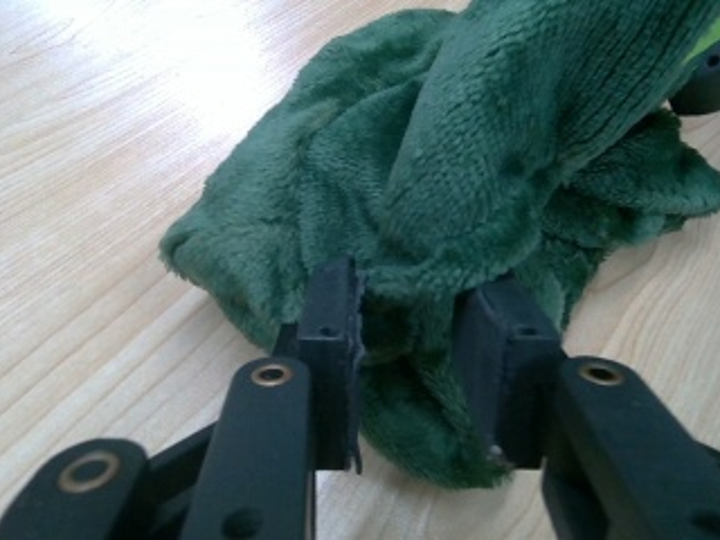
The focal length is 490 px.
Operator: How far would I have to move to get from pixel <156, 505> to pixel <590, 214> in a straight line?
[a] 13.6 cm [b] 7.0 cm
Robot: [a] 13.6 cm
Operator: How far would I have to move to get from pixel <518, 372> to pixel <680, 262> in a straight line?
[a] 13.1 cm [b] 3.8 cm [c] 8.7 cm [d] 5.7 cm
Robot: [a] 13.1 cm
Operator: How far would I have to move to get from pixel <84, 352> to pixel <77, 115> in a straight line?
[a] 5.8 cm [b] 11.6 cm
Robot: [b] 11.6 cm
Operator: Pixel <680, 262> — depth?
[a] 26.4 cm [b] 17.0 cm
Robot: [b] 17.0 cm
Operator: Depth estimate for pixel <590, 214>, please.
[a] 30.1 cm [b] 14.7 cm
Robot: [b] 14.7 cm
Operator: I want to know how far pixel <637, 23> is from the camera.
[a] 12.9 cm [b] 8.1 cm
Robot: [b] 8.1 cm
